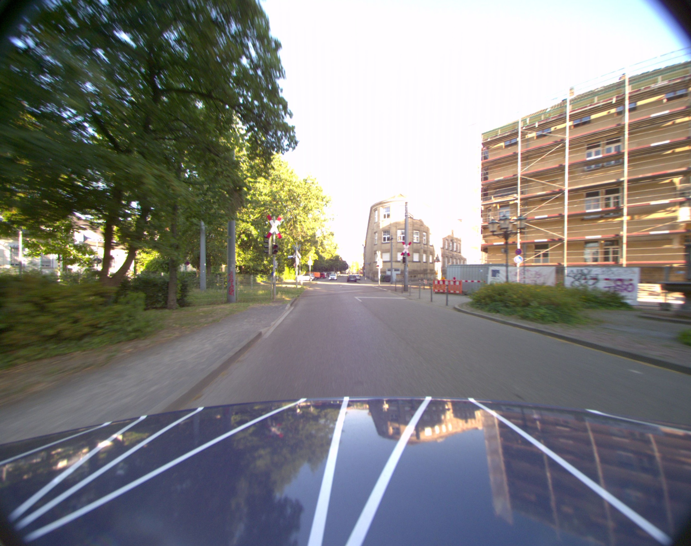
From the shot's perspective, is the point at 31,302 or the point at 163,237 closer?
the point at 31,302

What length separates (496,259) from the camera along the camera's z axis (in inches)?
944

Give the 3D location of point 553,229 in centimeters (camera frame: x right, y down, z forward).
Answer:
(1795, -404, 2110)

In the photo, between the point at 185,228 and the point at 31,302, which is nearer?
the point at 31,302

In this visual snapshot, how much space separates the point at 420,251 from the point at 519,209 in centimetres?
2524

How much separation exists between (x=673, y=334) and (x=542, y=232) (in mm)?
19058

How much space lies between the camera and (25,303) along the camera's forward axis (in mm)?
3682

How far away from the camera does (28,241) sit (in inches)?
203

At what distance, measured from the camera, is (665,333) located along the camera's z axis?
19.6 ft

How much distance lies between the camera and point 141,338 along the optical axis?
485 centimetres

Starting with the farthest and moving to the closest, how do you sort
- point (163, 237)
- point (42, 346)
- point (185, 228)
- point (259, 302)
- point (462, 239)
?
point (462, 239), point (259, 302), point (185, 228), point (163, 237), point (42, 346)

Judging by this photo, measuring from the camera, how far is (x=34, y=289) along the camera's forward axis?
4192 millimetres

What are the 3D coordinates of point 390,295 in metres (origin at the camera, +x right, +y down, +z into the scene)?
(3.25, 1.46, 17.98)

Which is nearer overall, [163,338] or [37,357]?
[37,357]

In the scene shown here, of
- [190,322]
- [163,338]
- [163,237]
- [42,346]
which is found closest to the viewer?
[42,346]

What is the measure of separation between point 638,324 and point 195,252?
88.7 feet

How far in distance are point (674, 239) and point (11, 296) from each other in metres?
30.6

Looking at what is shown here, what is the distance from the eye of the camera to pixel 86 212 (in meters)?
4.90

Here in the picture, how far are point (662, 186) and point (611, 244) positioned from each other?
4.54 meters

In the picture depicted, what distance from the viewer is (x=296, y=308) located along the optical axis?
451 inches

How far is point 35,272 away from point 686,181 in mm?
36117

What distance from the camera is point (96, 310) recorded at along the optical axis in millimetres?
4439

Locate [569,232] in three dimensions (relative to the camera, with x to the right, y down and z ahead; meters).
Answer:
(18.73, -3.62, 20.40)
